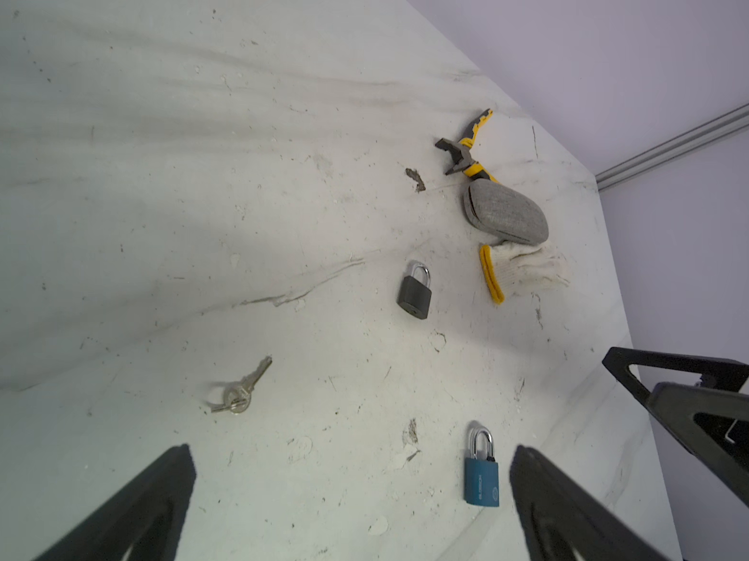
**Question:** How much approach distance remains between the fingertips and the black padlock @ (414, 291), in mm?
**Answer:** 206 mm

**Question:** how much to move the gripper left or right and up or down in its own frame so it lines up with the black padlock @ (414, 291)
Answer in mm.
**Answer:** 58 mm to the right / 55 mm down

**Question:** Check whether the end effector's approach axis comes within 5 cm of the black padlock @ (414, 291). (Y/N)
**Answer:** N

